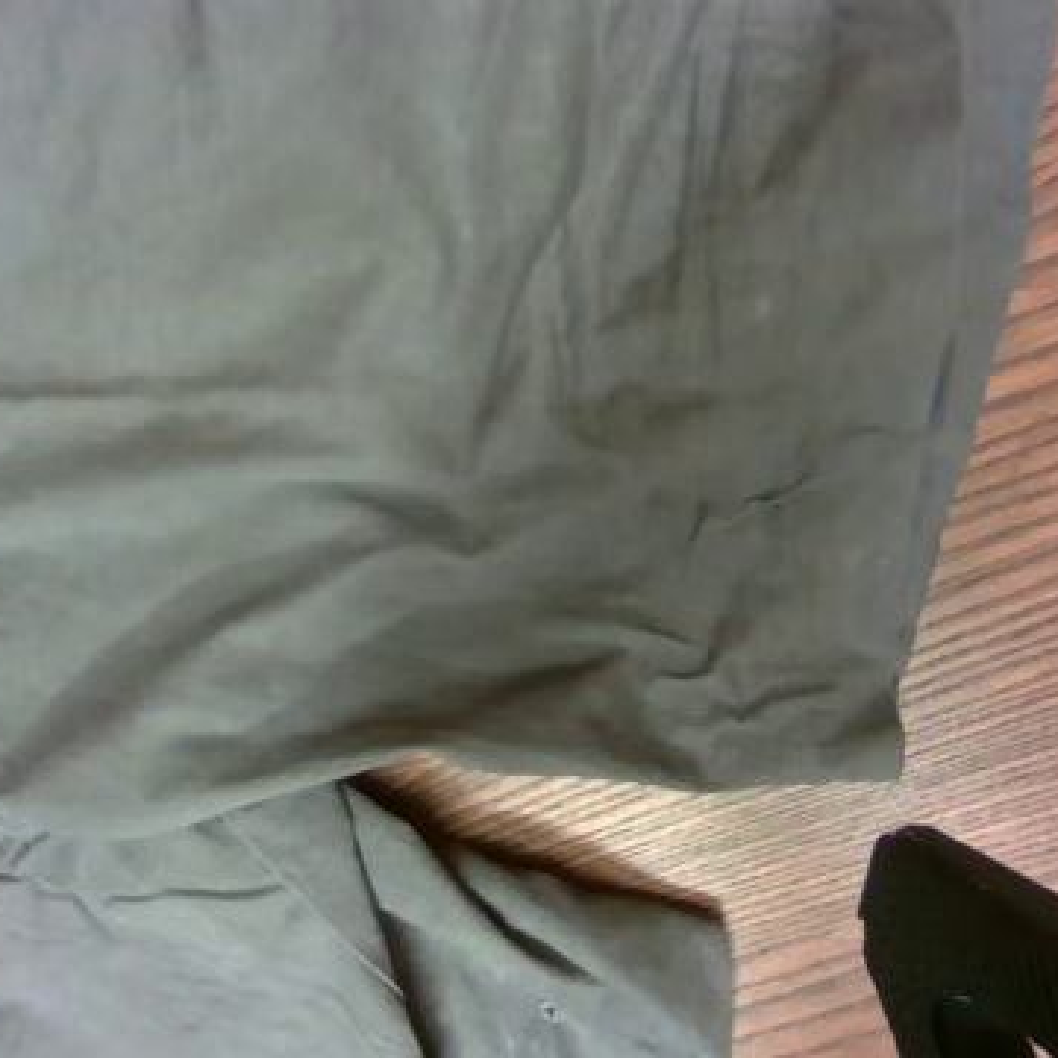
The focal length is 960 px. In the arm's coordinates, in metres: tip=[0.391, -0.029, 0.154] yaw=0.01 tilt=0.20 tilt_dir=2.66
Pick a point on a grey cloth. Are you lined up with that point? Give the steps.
Grey cloth: pixel (201, 401)
Going straight down, the gripper lands at: (530, 462)
Error right in the image ≈ -0.087 m
Error up in the image ≈ 0.013 m
Image right, in the arm's axes = (cos(yaw), sin(yaw)) = (cos(0.01), sin(0.01)) = (1.000, 0.010)
Image up, in the arm's axes = (-sin(yaw), cos(yaw)) = (-0.010, 1.000)
Move = error right × image right + error up × image up = -0.087 × (1.000, 0.010) + 0.013 × (-0.010, 1.000) = (-0.087, 0.012) m
Goal = tip + move = (0.391, -0.029) + (-0.087, 0.012) = (0.304, -0.017) m
Length of the move = √((-0.087)² + 0.012²) = 0.088 m
Lined up (within 0.02 m)? 0.088 ≥ 0.02, so no
